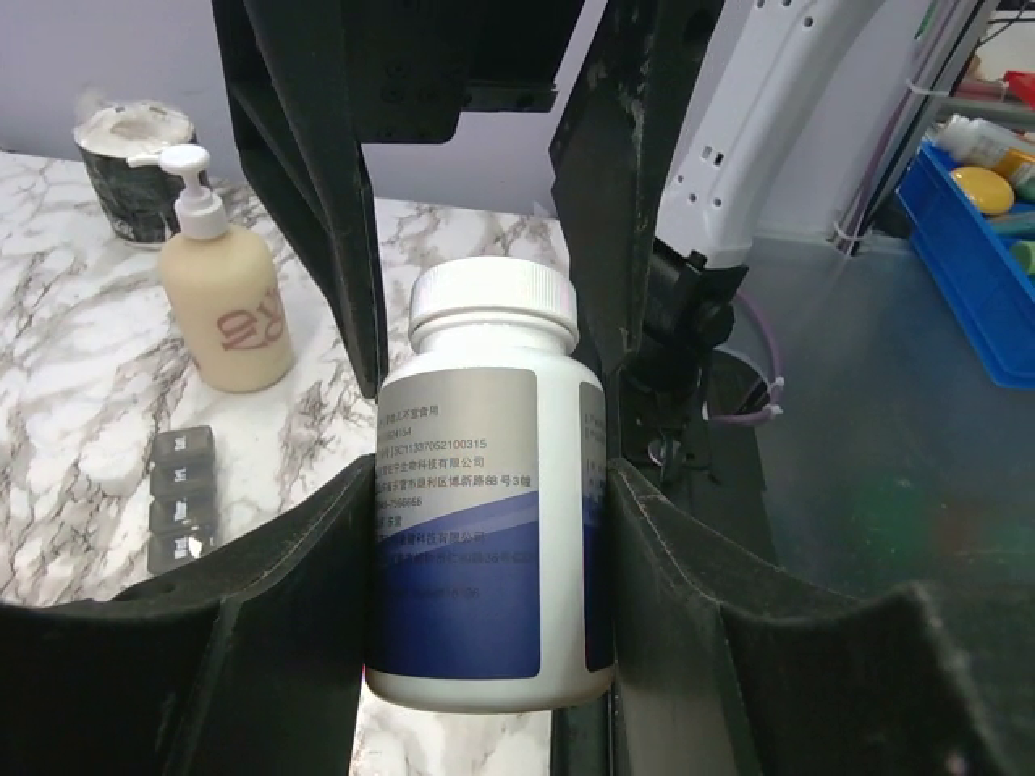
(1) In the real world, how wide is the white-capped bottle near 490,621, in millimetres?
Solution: approximately 45 millimetres
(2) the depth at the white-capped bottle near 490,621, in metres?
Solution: approximately 0.108 metres
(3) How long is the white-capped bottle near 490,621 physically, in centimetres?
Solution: approximately 8.3 centimetres
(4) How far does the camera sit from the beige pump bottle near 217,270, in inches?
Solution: approximately 17.1 inches
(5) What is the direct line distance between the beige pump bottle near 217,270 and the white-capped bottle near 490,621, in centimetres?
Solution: approximately 40.6 centimetres
